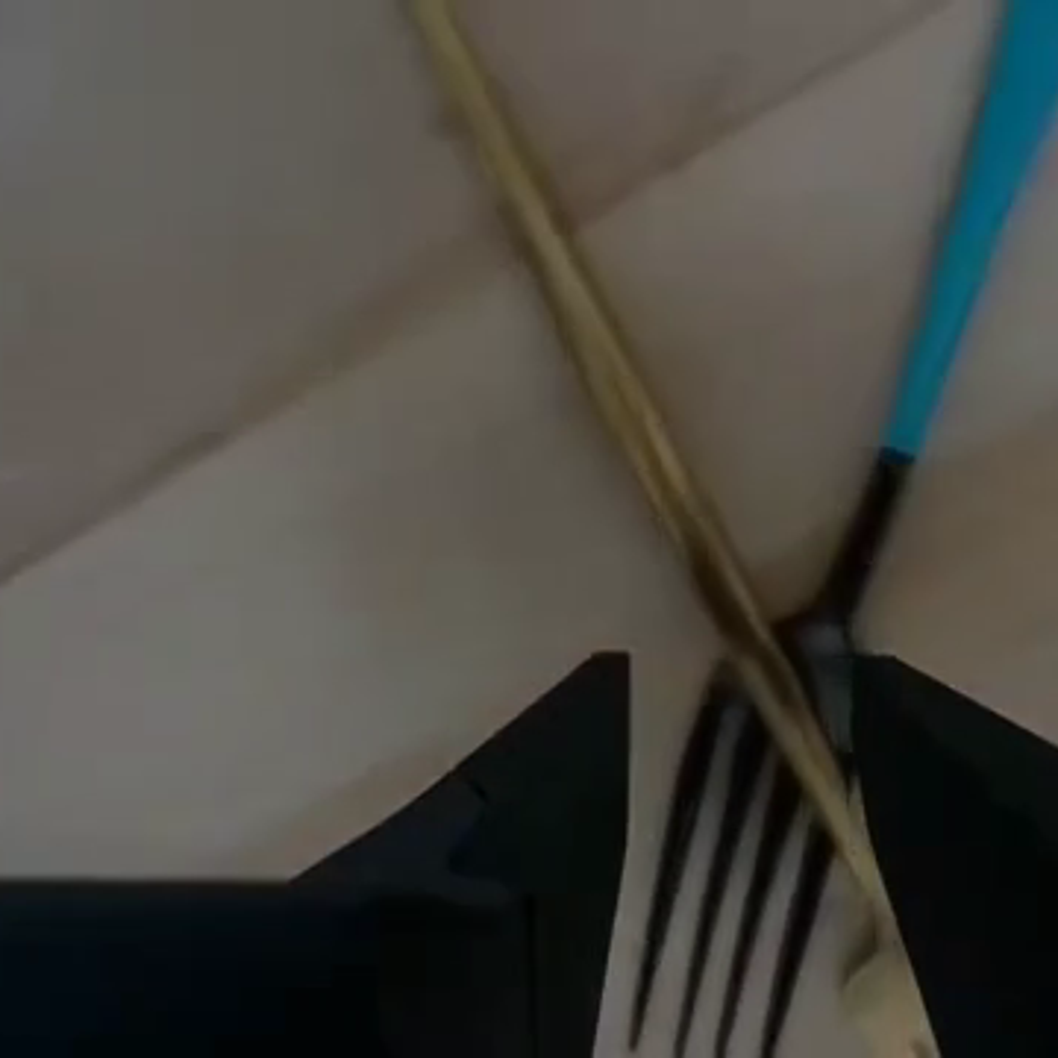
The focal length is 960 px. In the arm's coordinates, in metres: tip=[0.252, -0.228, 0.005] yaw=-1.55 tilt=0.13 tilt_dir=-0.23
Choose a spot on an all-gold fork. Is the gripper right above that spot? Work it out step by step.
All-gold fork: at (574, 324)
Going straight down, the gripper lands at: (742, 661)
Offset right in the image: about -0.020 m
Offset up in the image: about 0.042 m
Image right, in the arm's axes = (cos(yaw), sin(yaw)) = (cos(-1.55), sin(-1.55)) = (0.021, -1.000)
Image up, in the arm's axes = (-sin(yaw), cos(yaw)) = (1.000, 0.021)
Move = offset right * image right + offset up * image up = -0.020 * (0.021, -1.000) + 0.042 * (1.000, 0.021) = (0.042, 0.021) m
Target = tip + move = (0.252, -0.228) + (0.042, 0.021) = (0.294, -0.207) m
Distance to move = sqrt(0.042^2 + 0.021^2) = 0.047 m
Lined up (within 0.02 m)? 0.047 >= 0.02, so no
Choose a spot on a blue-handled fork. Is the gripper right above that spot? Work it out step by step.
Blue-handled fork: at (971, 204)
Going straight down, the gripper lands at: (742, 661)
Offset right in the image: about 0.025 m
Offset up in the image: about 0.056 m
Image right, in the arm's axes = (cos(yaw), sin(yaw)) = (cos(-1.55), sin(-1.55)) = (0.021, -1.000)
Image up, in the arm's axes = (-sin(yaw), cos(yaw)) = (1.000, 0.021)
Move = offset right * image right + offset up * image up = 0.025 * (0.021, -1.000) + 0.056 * (1.000, 0.021) = (0.057, -0.024) m
Target = tip + move = (0.252, -0.228) + (0.057, -0.024) = (0.309, -0.252) m
Distance to move = sqrt(0.057^2 + (-0.024)^2) = 0.062 m
Lined up (within 0.02 m)? 0.062 >= 0.02, so no
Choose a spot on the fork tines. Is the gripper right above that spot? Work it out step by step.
Fork tines: at (712, 847)
Going straight down, the gripper lands at: (742, 661)
Offset right in the image: about -0.004 m
Offset up in the image: about -0.027 m
Image right, in the arm's axes = (cos(yaw), sin(yaw)) = (cos(-1.55), sin(-1.55)) = (0.021, -1.000)
Image up, in the arm's axes = (-sin(yaw), cos(yaw)) = (1.000, 0.021)
Move = offset right * image right + offset up * image up = -0.004 * (0.021, -1.000) + (-0.027) * (1.000, 0.021) = (-0.027, 0.003) m
Target = tip + move = (0.252, -0.228) + (-0.027, 0.003) = (0.225, -0.225) m
Distance to move = sqrt((-0.027)^2 + 0.003^2) = 0.027 m
Lined up (within 0.02 m)? 0.027 >= 0.02, so no
